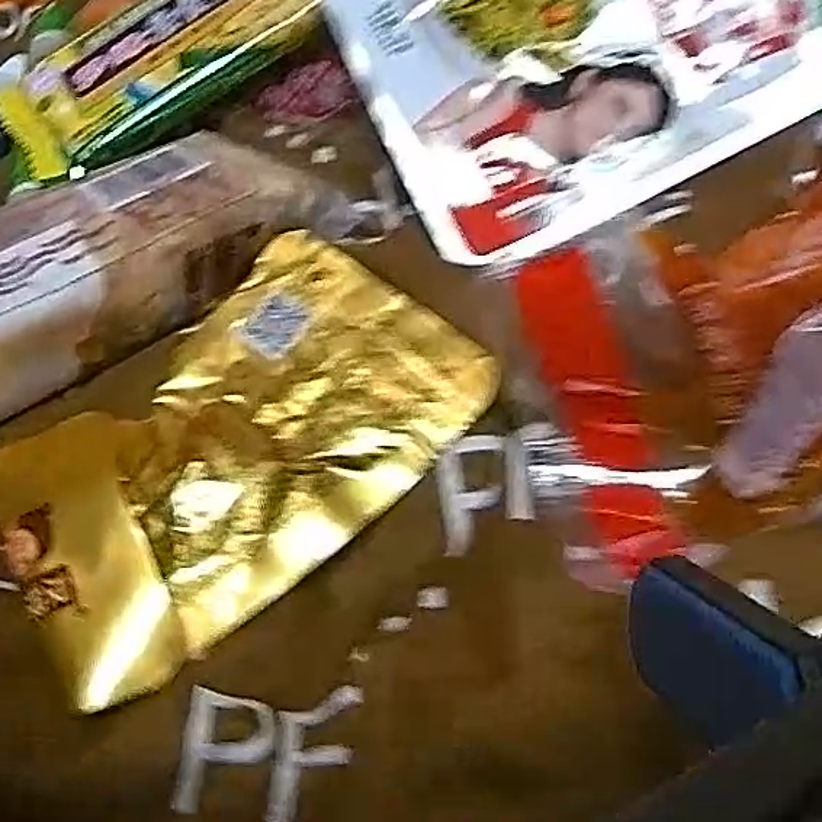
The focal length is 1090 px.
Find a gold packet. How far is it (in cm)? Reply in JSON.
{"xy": [320, 394], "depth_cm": 22.3}
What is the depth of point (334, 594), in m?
0.203
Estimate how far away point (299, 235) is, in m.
0.247
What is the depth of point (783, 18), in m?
0.237
